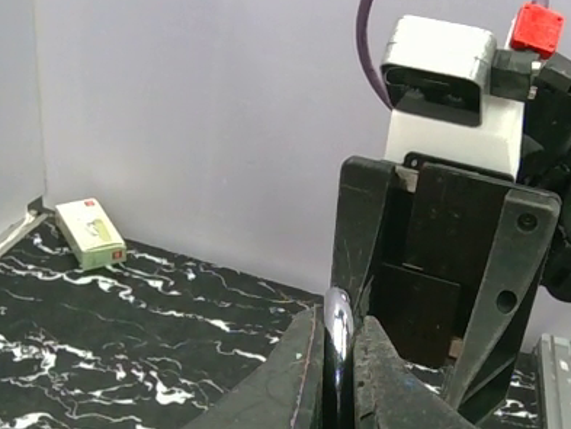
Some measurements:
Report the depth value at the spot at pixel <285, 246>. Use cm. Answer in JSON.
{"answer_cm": 88.1}
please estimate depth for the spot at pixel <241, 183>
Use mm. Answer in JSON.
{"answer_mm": 854}
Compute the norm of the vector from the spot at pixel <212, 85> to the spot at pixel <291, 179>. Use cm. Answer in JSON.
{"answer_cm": 15.2}
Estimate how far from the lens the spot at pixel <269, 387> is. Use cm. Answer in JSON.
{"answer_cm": 9.8}
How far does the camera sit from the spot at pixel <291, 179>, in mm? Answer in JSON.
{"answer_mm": 828}
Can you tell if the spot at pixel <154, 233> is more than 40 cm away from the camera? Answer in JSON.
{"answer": true}
